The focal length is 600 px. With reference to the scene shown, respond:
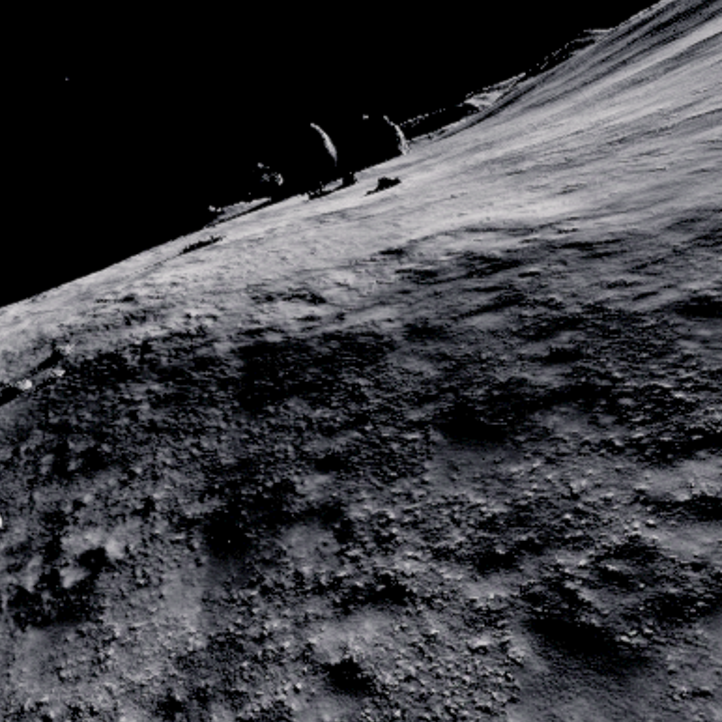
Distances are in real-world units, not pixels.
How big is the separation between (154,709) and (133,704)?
1.21 ft

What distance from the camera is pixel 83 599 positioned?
9447 mm

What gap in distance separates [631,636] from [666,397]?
141 inches

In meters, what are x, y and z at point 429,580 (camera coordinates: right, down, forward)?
(0.81, 2.55, 6.72)

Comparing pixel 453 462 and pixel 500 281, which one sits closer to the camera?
pixel 453 462

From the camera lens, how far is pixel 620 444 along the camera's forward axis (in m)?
7.10

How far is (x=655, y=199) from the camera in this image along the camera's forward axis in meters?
14.0

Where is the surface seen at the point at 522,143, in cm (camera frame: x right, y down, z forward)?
(990, -1304, 3615)

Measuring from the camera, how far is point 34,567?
35.3 ft

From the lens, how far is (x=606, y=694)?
182 inches

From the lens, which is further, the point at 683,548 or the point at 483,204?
the point at 483,204

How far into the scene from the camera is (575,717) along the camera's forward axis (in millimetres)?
4596

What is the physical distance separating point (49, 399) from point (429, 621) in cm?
1497

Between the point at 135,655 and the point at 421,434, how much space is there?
16.2 feet

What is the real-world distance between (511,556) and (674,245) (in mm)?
7844

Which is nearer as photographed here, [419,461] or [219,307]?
[419,461]

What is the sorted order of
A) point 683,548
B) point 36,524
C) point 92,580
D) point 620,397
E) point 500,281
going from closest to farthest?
point 683,548
point 620,397
point 92,580
point 36,524
point 500,281

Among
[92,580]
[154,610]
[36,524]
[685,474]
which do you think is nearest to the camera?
[685,474]

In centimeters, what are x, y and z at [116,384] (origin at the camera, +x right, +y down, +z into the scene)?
(-645, 70, 1704)

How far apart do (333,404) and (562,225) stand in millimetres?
7993

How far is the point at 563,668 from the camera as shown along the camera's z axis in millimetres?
5007

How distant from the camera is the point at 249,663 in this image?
22.7ft

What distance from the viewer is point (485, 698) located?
5.12 metres
